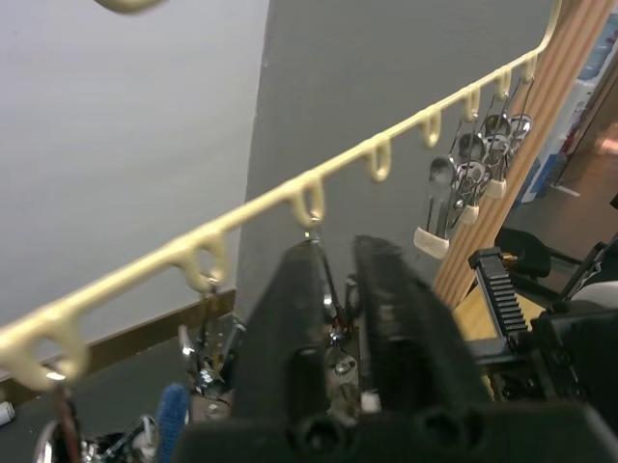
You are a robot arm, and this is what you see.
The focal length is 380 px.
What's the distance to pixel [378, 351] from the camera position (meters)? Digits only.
0.072
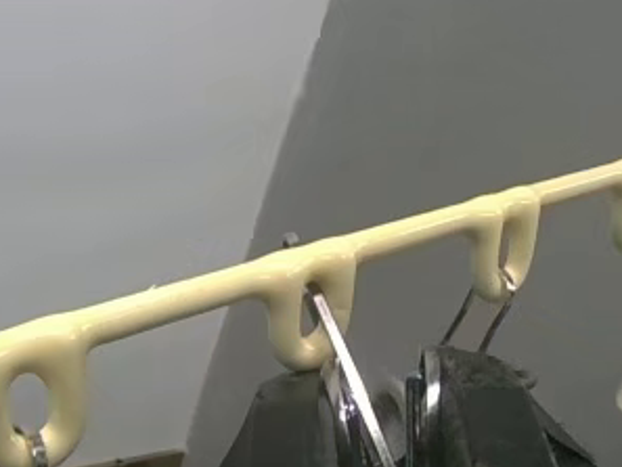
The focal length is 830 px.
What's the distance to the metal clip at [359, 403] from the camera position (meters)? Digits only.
0.093
